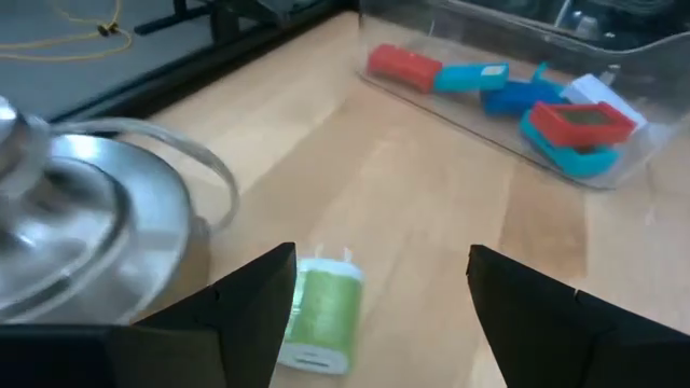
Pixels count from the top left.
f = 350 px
| deeper object, the spot at 615,137 vs the usb charger seen at 321,313 | the spot at 615,137 |
| nearer to lens (the spot at 12,199 / the spot at 639,238) | the spot at 12,199 |
| distance from camera to the spot at 544,172 | 25 cm |
| depth to the spot at 431,140 | 26 cm |
| distance between the spot at 615,137 and the spot at 165,102 | 32 cm |
| camera depth of the spot at 574,162 | 24 cm |
| Euclidean the spot at 639,238–the spot at 544,172 | 7 cm |
| the spot at 165,102 z distance from camera | 25 cm |
